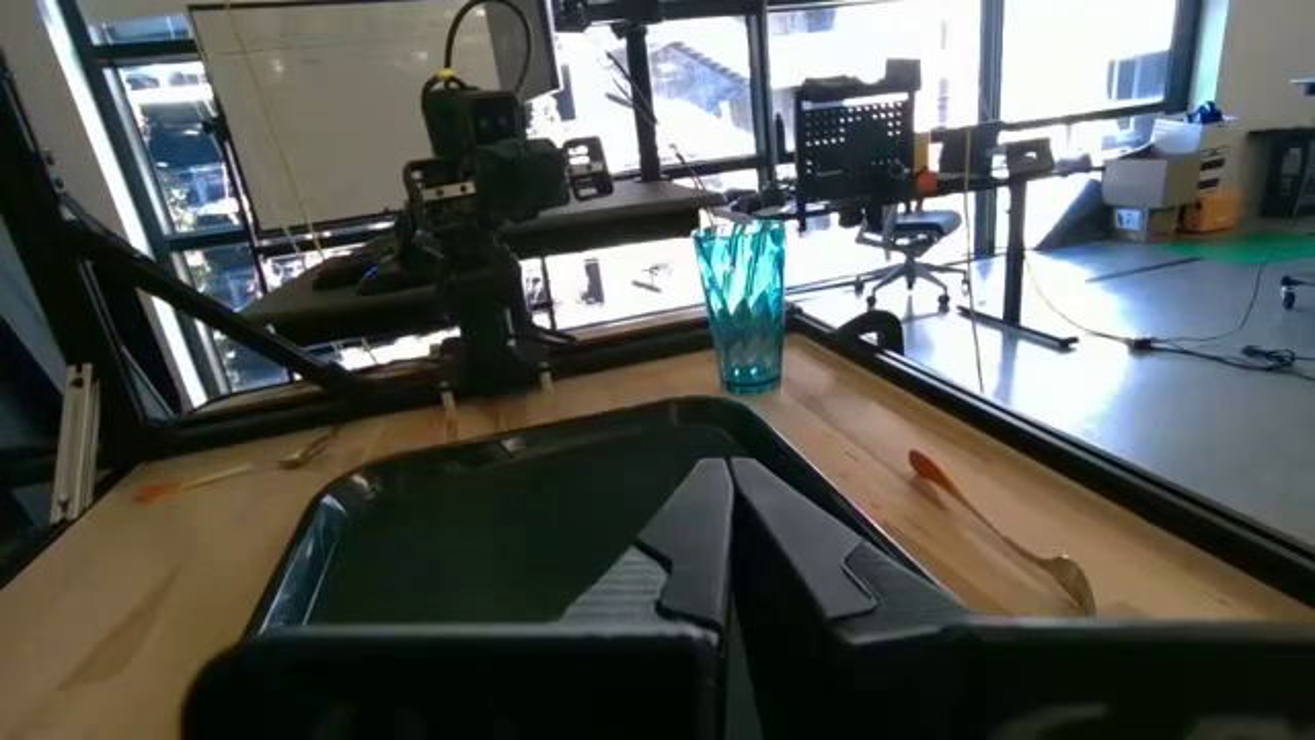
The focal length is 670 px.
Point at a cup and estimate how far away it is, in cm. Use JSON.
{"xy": [742, 247], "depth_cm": 62.0}
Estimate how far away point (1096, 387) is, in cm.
261.8
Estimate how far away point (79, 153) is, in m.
2.687
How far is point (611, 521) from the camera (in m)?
0.460
